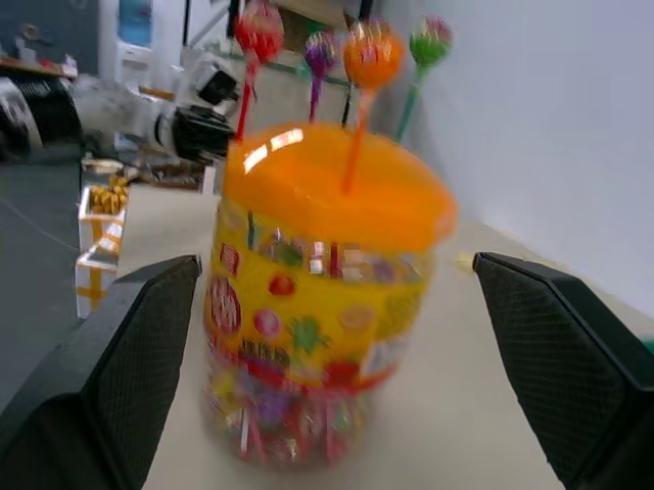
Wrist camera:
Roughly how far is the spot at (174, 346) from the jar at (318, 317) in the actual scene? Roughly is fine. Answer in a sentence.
I'd say 13 centimetres.
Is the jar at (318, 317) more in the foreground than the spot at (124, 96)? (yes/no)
Yes
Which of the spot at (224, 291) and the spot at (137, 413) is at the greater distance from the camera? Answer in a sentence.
The spot at (224, 291) is the more distant one.
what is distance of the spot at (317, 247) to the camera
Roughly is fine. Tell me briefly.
Looks like 19 centimetres.
